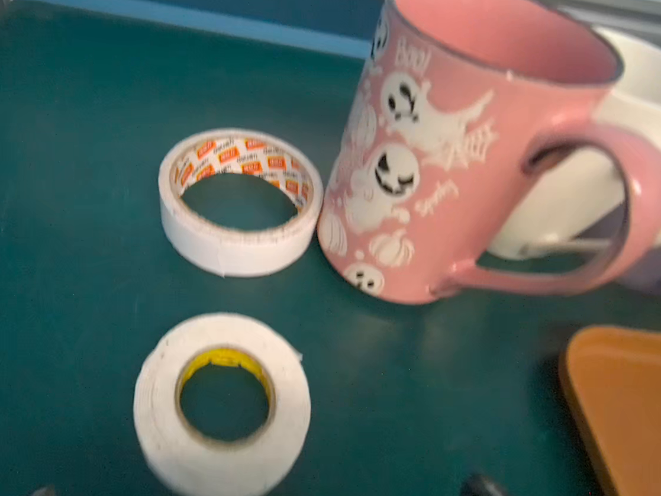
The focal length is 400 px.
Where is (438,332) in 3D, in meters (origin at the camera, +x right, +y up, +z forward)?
(0.054, -0.042, 0.222)

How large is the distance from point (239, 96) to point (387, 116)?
0.623 feet

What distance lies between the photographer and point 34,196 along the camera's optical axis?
0.658ft

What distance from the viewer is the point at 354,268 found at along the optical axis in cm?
21.0

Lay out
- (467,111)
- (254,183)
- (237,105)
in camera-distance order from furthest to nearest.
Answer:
(237,105)
(254,183)
(467,111)

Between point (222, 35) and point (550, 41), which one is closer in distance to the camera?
point (550, 41)

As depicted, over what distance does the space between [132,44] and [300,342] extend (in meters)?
0.297

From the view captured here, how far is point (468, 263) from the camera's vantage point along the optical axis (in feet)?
0.659

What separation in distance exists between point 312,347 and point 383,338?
0.126 feet

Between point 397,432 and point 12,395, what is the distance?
0.533 feet

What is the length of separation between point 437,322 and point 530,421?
0.057 meters

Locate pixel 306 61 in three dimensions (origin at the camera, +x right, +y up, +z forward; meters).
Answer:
(-0.026, 0.162, 0.380)

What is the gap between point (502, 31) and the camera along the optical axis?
0.201 m

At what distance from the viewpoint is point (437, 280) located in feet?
0.679

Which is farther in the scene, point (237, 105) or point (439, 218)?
point (237, 105)

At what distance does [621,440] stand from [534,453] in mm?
46

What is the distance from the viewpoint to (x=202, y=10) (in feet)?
1.188

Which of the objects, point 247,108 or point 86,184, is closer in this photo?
point 86,184

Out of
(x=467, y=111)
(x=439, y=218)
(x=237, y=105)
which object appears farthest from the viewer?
(x=237, y=105)

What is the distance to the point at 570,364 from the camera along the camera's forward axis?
0.219 metres

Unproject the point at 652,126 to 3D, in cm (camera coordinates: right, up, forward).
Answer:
(13.0, 4.7, 19.6)

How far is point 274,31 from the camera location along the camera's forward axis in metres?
0.386

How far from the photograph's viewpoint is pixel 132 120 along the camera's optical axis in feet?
0.868
